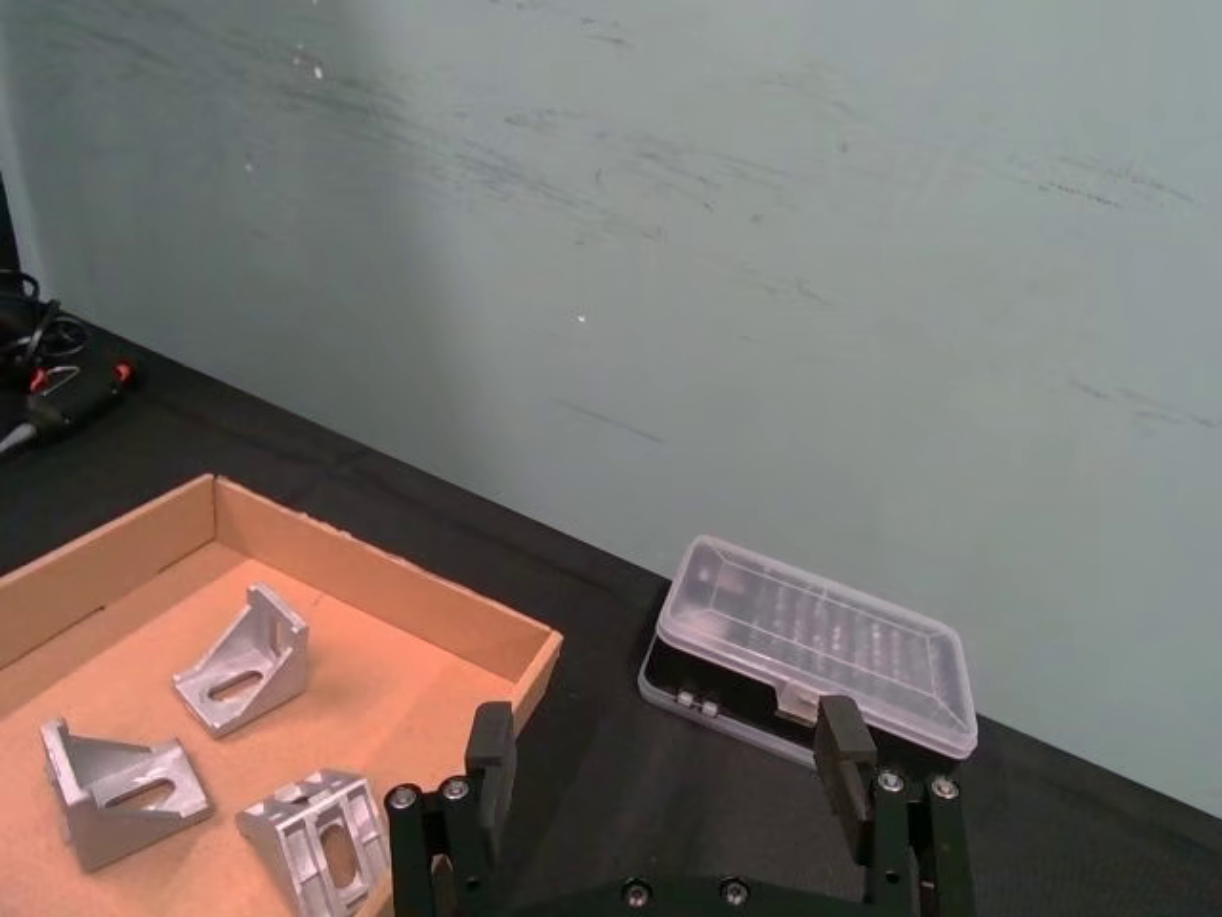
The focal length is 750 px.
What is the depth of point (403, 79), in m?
0.685
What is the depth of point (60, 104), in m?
0.848
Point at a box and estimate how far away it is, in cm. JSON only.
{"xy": [757, 639], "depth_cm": 36.5}
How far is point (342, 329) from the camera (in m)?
0.823
